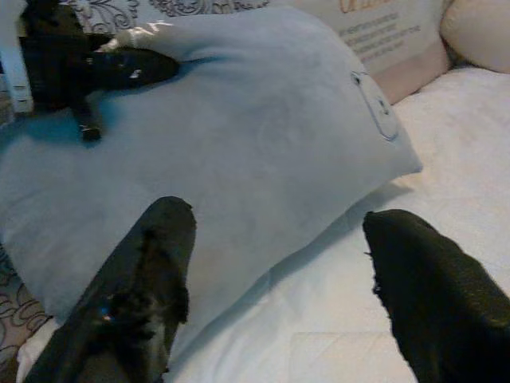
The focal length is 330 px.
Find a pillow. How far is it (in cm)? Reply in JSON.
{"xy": [262, 152], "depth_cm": 28.4}
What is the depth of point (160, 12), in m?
0.339
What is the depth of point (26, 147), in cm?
22.4
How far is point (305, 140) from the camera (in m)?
0.299
